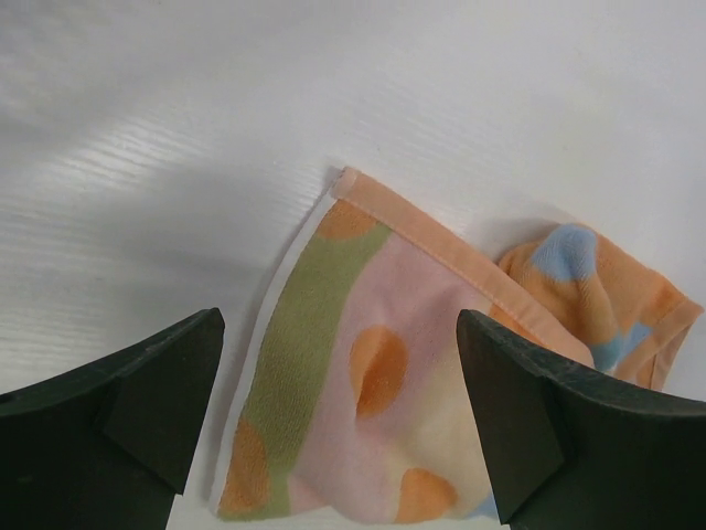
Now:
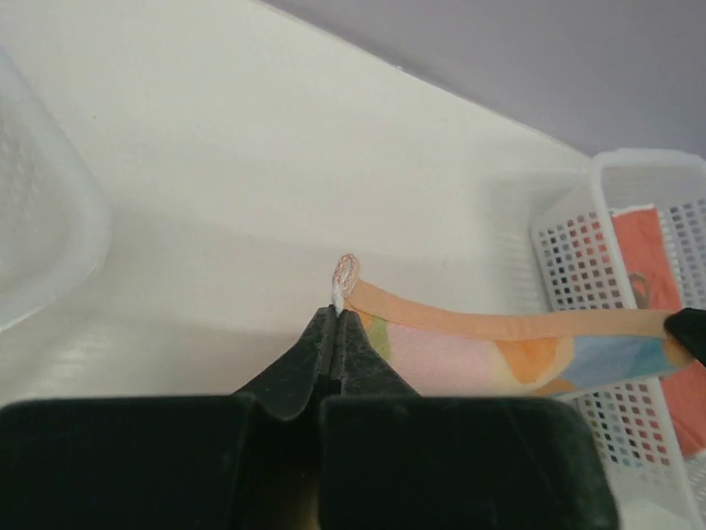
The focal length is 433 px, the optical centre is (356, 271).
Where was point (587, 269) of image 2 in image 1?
out of view
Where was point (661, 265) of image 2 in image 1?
out of view
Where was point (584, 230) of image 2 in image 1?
out of view
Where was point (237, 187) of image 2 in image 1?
out of view
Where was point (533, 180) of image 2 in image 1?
out of view
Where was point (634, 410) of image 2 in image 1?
out of view
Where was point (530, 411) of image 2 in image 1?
on the gripper
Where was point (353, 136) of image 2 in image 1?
out of view
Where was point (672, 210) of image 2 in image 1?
out of view
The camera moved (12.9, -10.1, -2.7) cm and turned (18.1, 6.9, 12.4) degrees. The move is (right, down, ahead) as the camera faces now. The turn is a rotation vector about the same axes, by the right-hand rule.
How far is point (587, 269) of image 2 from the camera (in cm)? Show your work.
Same point in image 1: out of view, so can't triangulate
Estimated depth: about 39.9 cm
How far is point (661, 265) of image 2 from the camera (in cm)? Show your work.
Same point in image 1: out of view, so can't triangulate
Estimated depth: about 47.1 cm
